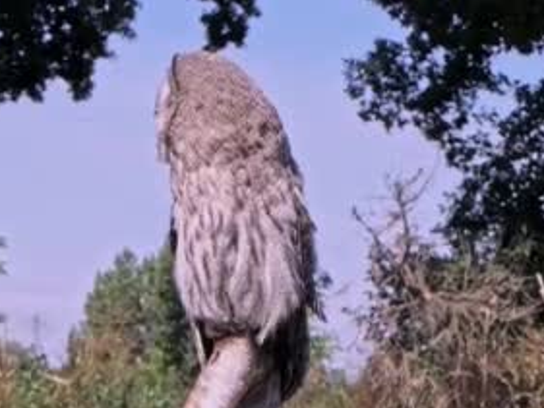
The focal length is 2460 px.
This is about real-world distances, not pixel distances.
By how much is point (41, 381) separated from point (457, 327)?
2.46m

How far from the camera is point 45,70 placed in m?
16.2

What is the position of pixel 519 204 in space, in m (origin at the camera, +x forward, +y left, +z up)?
(15.90, -1.60, 0.00)

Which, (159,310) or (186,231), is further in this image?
(159,310)

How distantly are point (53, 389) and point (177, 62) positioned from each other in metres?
8.84

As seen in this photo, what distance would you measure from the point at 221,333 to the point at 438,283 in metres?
8.51

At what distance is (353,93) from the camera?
52.7ft

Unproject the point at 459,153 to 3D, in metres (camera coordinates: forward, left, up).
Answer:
(16.02, -1.22, 0.33)

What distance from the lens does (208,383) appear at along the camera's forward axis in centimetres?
498

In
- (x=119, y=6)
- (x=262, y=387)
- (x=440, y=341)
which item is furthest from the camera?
(x=119, y=6)

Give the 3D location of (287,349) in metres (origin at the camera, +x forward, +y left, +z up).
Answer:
(5.29, -0.03, -0.31)

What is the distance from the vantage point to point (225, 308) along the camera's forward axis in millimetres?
5233

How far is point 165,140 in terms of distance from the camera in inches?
208

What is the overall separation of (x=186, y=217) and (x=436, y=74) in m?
10.7

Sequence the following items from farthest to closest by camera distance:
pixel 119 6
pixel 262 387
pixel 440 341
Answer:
pixel 119 6 > pixel 440 341 > pixel 262 387

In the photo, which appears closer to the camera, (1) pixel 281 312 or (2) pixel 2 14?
(1) pixel 281 312

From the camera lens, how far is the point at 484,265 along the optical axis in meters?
14.6

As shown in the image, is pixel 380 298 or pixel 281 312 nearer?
pixel 281 312

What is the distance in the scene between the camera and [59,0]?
53.0ft

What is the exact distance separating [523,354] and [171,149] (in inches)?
325

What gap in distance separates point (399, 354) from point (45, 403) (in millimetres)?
2052

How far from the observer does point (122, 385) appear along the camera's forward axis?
46.1ft

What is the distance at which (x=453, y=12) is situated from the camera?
15460 mm
